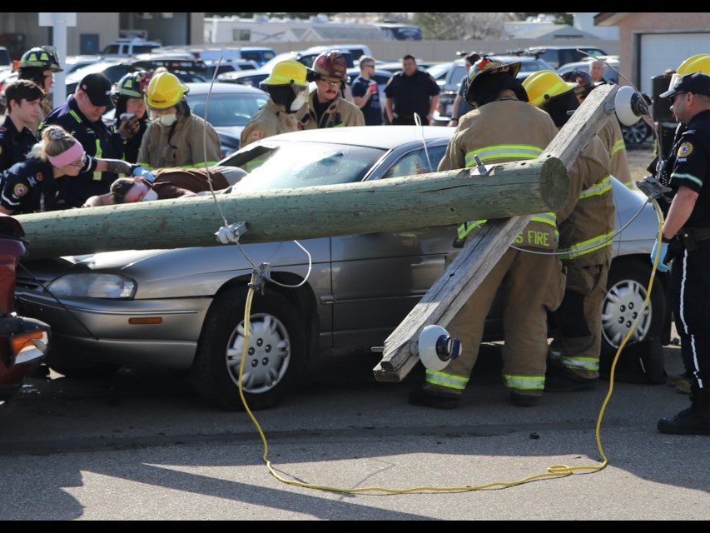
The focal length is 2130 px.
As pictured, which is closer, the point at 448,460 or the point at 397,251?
the point at 448,460

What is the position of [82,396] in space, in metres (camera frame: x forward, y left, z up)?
(12.96, 1.66, -0.79)

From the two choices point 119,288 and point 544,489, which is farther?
point 119,288

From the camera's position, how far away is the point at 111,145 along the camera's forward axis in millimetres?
16373

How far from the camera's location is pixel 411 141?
44.2ft

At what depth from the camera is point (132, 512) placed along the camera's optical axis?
8996mm

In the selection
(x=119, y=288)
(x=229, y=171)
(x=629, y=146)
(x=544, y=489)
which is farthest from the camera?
(x=629, y=146)

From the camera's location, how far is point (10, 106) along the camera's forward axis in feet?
49.5

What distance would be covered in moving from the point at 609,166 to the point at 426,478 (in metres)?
4.19

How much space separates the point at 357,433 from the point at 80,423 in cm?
154

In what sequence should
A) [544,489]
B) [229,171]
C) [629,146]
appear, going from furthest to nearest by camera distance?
[629,146] → [229,171] → [544,489]

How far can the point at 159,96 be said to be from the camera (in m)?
16.1

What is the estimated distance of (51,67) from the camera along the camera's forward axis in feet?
57.8

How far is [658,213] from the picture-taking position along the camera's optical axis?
1131cm

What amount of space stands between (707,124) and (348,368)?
13.9 ft

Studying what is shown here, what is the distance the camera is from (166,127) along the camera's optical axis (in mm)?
16491

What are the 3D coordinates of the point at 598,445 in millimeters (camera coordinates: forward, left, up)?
(11136, -1272, -935)

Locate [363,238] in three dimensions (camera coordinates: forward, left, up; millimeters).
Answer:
(12772, -50, 167)

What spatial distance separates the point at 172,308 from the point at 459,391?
1.91 metres

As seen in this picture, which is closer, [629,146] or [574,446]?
[574,446]

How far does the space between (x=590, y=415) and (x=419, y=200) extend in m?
2.31

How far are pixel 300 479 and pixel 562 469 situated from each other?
1.31 m

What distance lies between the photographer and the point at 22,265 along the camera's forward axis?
12204 millimetres
